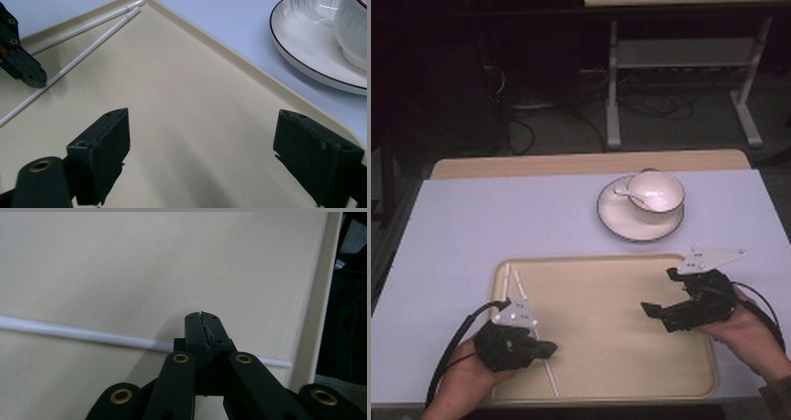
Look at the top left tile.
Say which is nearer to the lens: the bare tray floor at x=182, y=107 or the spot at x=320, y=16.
The bare tray floor at x=182, y=107.

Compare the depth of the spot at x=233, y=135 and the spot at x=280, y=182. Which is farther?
The spot at x=233, y=135.

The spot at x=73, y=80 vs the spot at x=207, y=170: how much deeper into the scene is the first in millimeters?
70 mm.

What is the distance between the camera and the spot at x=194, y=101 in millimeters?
198 mm.

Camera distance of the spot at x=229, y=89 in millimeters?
203 mm.

